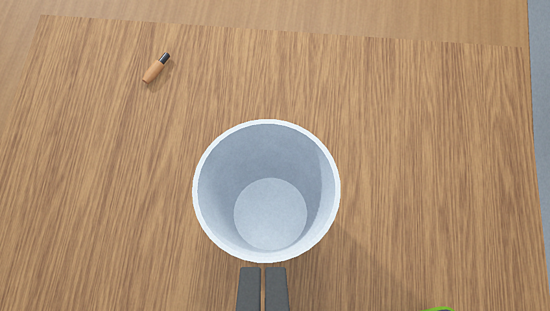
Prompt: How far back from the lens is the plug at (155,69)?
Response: 36.0 cm

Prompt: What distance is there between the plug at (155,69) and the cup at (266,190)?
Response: 13.8 cm

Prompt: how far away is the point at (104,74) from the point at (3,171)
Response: 11.0 cm

